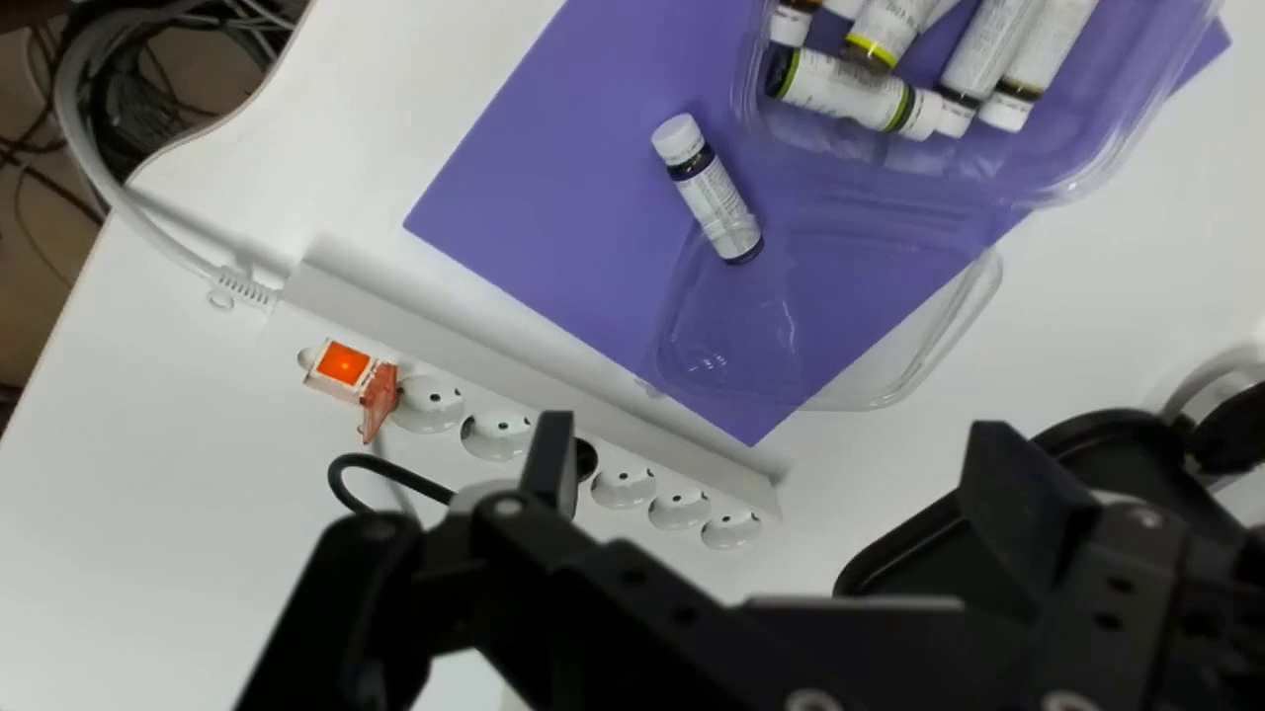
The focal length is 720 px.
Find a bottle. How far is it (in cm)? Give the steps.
Position in the image: (696, 171)
Opposite edges: (666, 121), (750, 259)
Apparent size = sqrt((750 - 666)**2 + (259 - 121)**2) = 162 px
True size ~ 8.2 cm
Depth = focal length * true size / apparent size = 720 * 8.2 / 162 = 36.4 cm
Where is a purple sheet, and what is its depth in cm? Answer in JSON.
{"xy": [550, 208], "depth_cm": 36.5}
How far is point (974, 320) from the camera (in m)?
0.452
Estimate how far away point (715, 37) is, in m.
0.326
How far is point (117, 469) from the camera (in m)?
0.424
